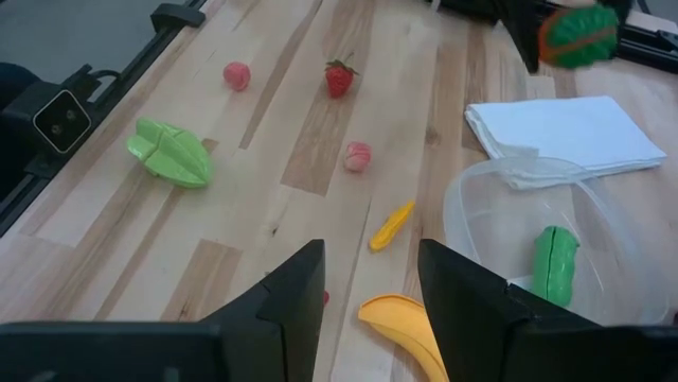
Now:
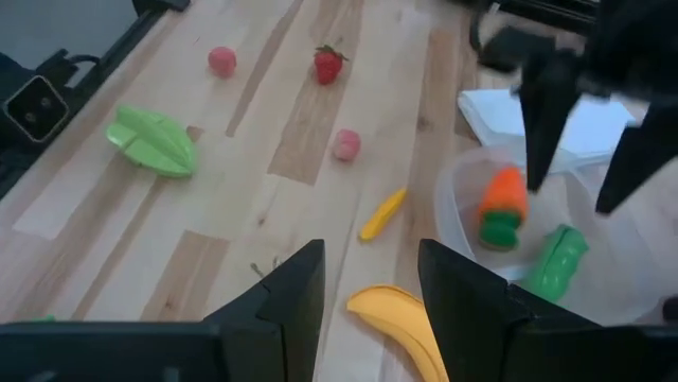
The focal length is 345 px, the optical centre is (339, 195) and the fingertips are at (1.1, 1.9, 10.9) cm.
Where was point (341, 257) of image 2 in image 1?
[352, 267]
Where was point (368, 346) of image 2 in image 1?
[378, 355]
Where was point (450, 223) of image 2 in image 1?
[459, 233]
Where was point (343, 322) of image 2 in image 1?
[354, 331]
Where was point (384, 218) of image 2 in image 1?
[393, 228]
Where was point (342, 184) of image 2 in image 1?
[353, 195]
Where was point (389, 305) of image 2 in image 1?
[398, 314]
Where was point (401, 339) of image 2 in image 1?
[410, 347]
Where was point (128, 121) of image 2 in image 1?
[148, 133]
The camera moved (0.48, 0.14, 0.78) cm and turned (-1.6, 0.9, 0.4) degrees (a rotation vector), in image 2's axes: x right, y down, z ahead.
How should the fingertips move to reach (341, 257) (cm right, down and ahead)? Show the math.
In image 1: (352, 267)
Lens distortion: small
Without the rotation = (352, 267) rotated by (1.6, -0.9, -0.4) degrees = (347, 257)
Disparity in x = 347 − 341 = 6 px, too small to triangulate
Depth by eye ≈ 29.1 cm
Right of the camera = (x − centre x) × depth / focal length = (341 − 339) × 29.1 / 345 = 0.2 cm
Down from the camera = (y − centre y) × depth / focal length = (257 − 195) × 29.1 / 345 = 5.2 cm
From the fingertips = (right, down, depth) − fingertips = (0.2, 5.2, 29.1) − (1.1, 1.9, 10.9) = (-0.9, 3.3, 18.2) cm
Between the fingers? no
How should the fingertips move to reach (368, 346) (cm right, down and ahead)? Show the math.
In image 1: (378, 355)
Lens distortion: small
Without the rotation = (378, 355) rotated by (1.6, -0.9, -0.4) degrees = (373, 343)
Disparity in x = 373 − 368 = 5 px, too small to triangulate
Depth by eye ≈ 25.9 cm
Right of the camera = (x − centre x) × depth / focal length = (368 − 339) × 25.9 / 345 = 2.2 cm
Down from the camera = (y − centre y) × depth / focal length = (346 − 195) × 25.9 / 345 = 11.3 cm
From the fingertips = (right, down, depth) − fingertips = (2.2, 11.3, 25.9) − (1.1, 1.9, 10.9) = (1.1, 9.4, 15.0) cm
Between the fingers? no
